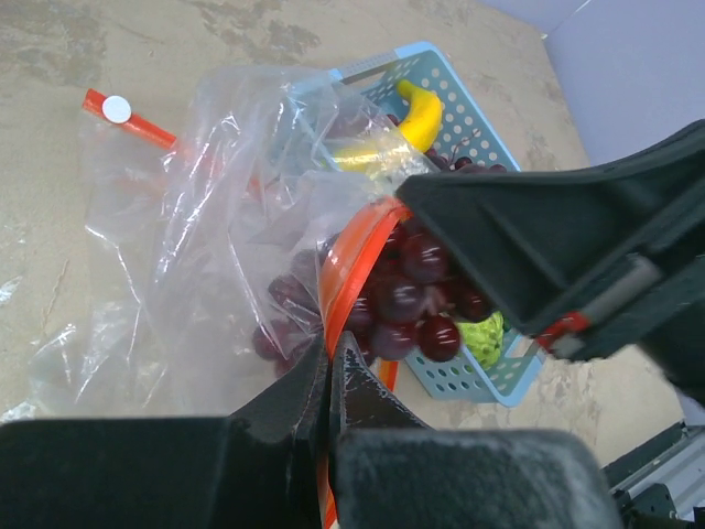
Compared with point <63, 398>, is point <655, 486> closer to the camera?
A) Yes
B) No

B) No

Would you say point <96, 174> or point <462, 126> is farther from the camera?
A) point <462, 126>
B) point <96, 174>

A) point <462, 126>

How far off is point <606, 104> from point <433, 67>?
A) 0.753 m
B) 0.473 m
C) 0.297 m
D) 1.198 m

B) 0.473 m

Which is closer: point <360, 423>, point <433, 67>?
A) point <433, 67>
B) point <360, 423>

B) point <360, 423>

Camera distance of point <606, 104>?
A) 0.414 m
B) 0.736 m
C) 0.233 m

B) 0.736 m

